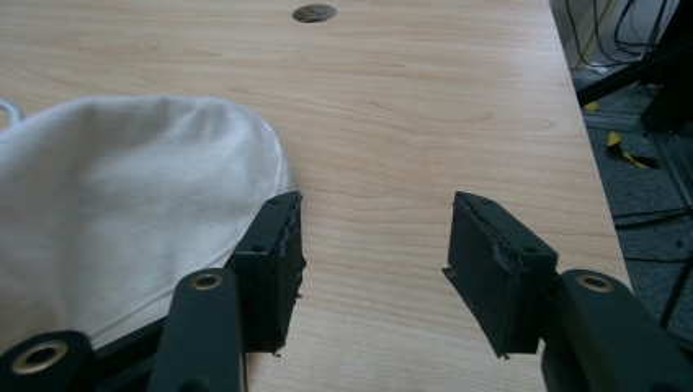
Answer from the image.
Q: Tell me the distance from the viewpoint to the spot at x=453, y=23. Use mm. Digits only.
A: 360
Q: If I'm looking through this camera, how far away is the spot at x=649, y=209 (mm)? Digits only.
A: 1006
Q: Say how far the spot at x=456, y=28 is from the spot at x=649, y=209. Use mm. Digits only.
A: 1021
